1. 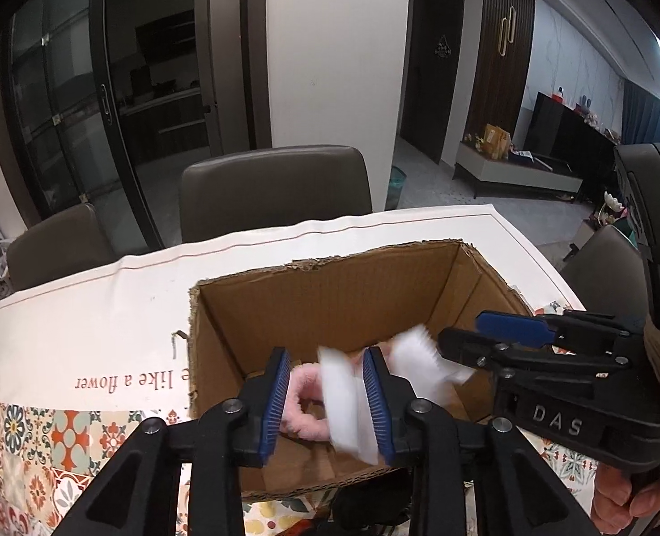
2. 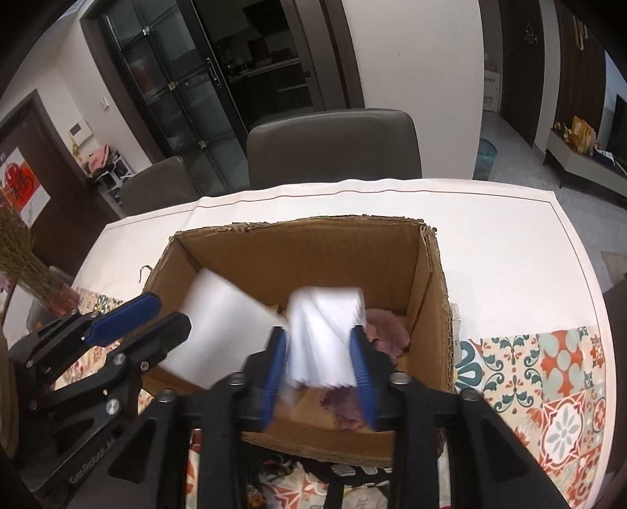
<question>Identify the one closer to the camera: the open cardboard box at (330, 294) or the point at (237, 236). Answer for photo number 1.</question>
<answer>The open cardboard box at (330, 294)</answer>
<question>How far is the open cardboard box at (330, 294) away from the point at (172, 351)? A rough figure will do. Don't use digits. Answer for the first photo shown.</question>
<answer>Two hundred twenty-nine millimetres</answer>
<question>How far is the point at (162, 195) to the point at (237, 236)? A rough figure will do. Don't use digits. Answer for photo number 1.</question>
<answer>Two thousand one hundred ten millimetres</answer>
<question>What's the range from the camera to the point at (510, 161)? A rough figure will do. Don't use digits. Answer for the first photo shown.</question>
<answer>One thousand nine hundred fifteen millimetres</answer>
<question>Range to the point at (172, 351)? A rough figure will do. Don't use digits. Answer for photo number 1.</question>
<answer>Two hundred ninety-nine millimetres</answer>
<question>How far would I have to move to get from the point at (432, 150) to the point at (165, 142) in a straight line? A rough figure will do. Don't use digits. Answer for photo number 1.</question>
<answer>Two thousand nine hundred seventy-three millimetres</answer>
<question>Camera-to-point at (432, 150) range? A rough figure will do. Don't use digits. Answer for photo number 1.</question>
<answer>Two thousand six hundred thirty-eight millimetres</answer>
